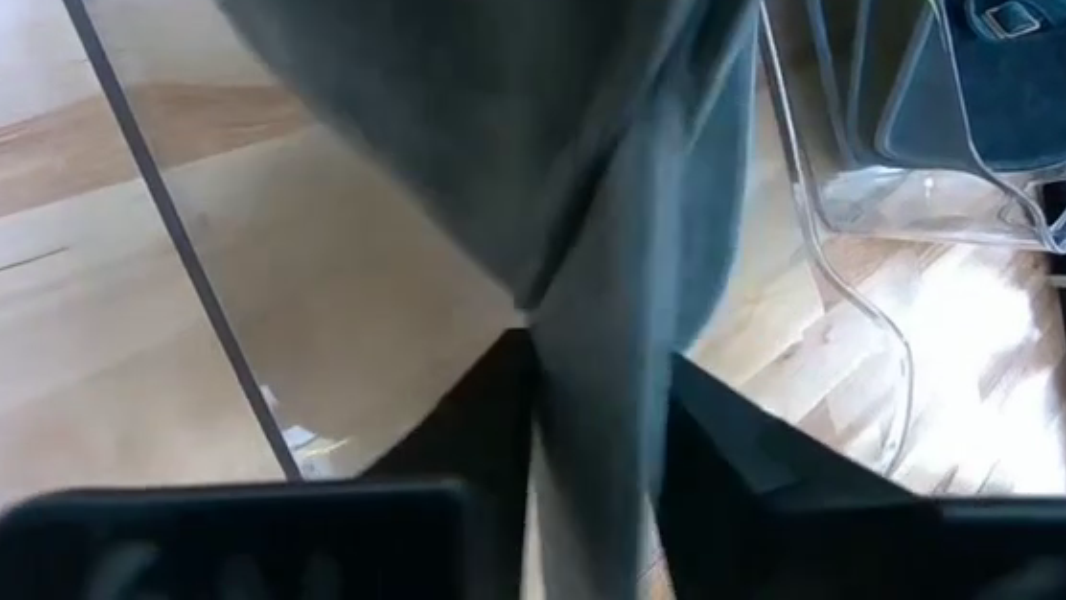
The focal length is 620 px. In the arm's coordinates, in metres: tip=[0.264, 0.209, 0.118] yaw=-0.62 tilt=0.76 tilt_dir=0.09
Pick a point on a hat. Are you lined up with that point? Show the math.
Hat: pixel (593, 294)
Where the gripper would land if lowered straight down: (369, 353)
Offset right in the image: about -0.017 m (measured in the arm's xy plane; from this camera angle, the point appears right of the landing spot)
Offset up in the image: about 0.011 m
Image right, in the arm's axes = (cos(yaw), sin(yaw)) = (cos(-0.62), sin(-0.62)) = (0.814, -0.581)
Image up, in the arm's axes = (-sin(yaw), cos(yaw)) = (0.581, 0.814)
Move = offset right * image right + offset up * image up = -0.017 * (0.814, -0.581) + 0.011 * (0.581, 0.814) = (-0.007, 0.019) m
New position = tip + move = (0.264, 0.209) + (-0.007, 0.019) = (0.257, 0.228) m
Length of the move = sqrt((-0.007)^2 + 0.019^2) = 0.02025 m
Lined up (within 0.02 m)? 0.02025 >= 0.02, so no
